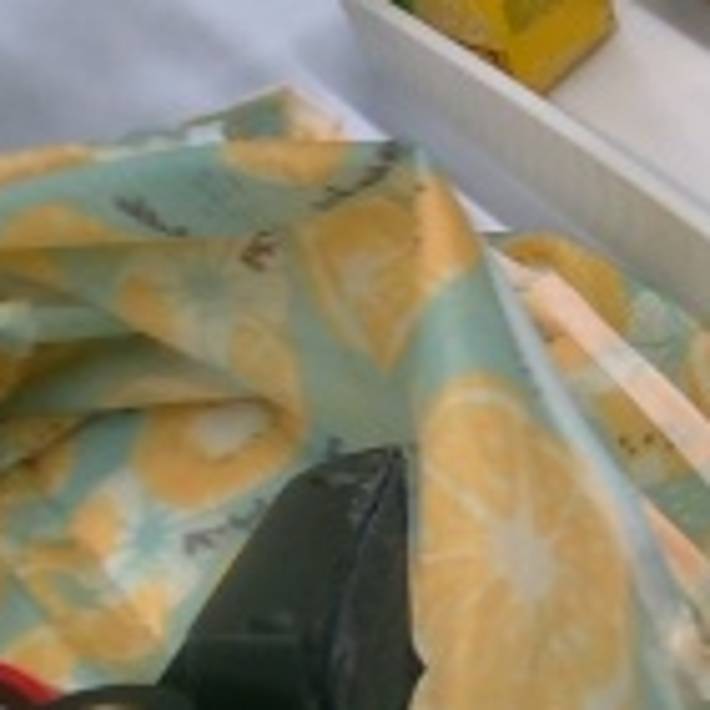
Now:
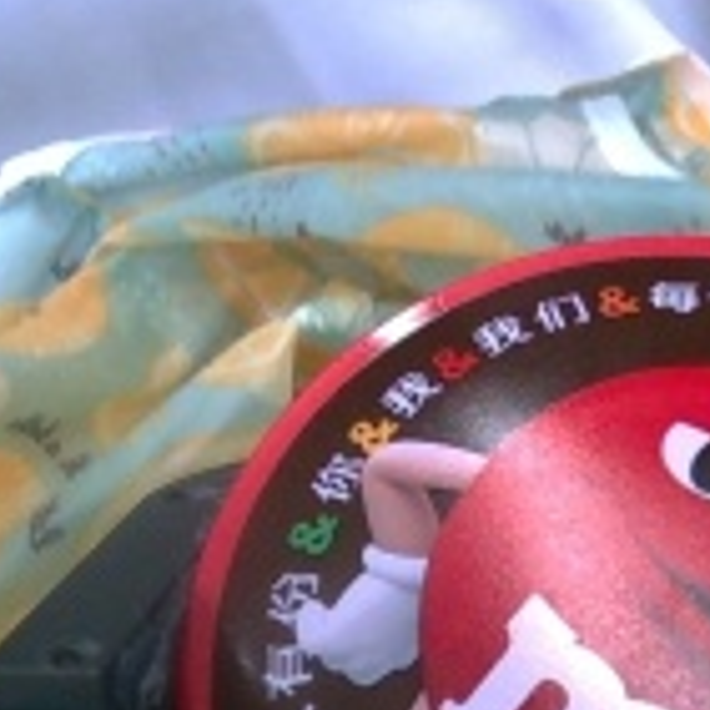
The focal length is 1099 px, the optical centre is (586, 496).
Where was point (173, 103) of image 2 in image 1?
out of view
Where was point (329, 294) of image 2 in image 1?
out of view
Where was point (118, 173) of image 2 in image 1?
out of view
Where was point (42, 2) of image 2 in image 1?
out of view
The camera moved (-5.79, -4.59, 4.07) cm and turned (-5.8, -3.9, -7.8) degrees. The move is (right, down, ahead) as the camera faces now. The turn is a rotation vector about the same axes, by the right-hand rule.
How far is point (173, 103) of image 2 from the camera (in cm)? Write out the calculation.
In image 1: out of view, so can't triangulate
Estimated depth ≈ 30.8 cm
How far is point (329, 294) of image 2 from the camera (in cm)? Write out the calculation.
In image 1: out of view, so can't triangulate
Estimated depth ≈ 20.0 cm
